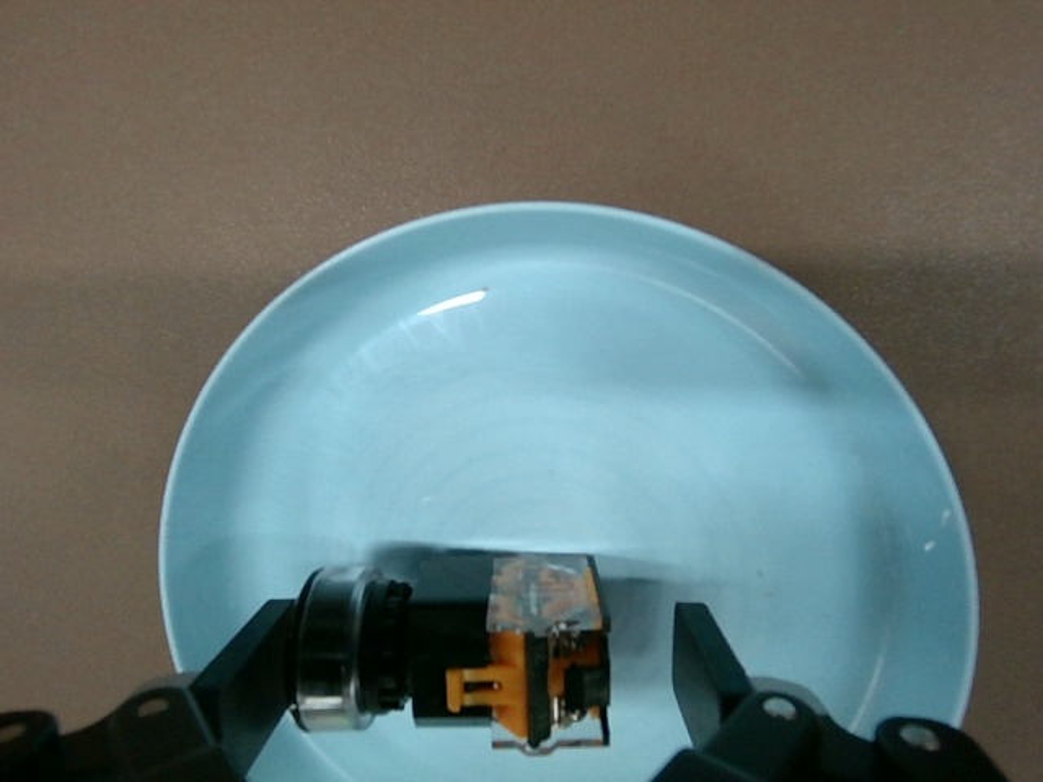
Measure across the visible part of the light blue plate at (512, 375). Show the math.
Actual span ≈ 17.8 cm
Edges: (167, 492), (955, 492)
Span in pixels = 955 - 167 = 788 px
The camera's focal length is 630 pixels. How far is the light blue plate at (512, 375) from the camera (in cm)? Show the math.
Depth = focal length × actual span / span in pixels = 630 × 17.8 / 788 = 14.2 cm
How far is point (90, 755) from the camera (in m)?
0.100
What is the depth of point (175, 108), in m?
0.156
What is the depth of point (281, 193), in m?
0.156
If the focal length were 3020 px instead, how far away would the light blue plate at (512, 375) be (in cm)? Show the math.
Depth = focal length × actual span / span in pixels = 3020 × 17.8 / 788 = 68.2 cm
